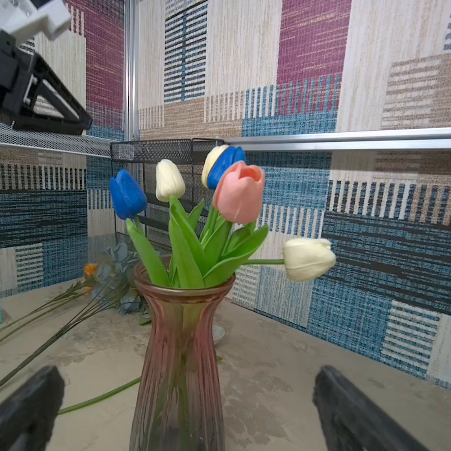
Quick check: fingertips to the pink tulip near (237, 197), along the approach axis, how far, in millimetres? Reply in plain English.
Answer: Counting only the direction the gripper points, the pink tulip near (237, 197) is ahead of the jaw tips by 104mm.
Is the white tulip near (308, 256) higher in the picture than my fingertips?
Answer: Yes.
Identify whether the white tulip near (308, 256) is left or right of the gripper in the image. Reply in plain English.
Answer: The lateral correction needed for the white tulip near (308, 256) is to the right.
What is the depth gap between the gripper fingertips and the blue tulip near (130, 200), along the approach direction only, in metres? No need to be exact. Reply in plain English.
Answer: In the pointing direction, the distance still to close between the jaws and the blue tulip near (130, 200) is 0.18m.
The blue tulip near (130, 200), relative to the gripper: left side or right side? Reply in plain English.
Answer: Relative to the end effector, the blue tulip near (130, 200) falls on the left.
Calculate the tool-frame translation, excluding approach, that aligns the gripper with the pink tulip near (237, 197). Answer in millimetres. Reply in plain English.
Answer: The in-plane displacement from the gripper axis to the pink tulip near (237, 197) amounts to 35mm right and 28mm up.
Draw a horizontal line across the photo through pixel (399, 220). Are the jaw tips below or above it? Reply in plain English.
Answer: In the photo, the jaw tips are below pixel (399, 220).
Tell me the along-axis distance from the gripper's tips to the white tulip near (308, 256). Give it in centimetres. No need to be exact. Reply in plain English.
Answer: The white tulip near (308, 256) lies ahead of the gripper tips, along the gripper axis, by 13cm.
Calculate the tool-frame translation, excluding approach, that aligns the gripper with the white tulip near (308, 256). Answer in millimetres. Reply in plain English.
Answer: To center the white tulip near (308, 256) on the tool axis, the gripper moves 104mm right and 30mm down.
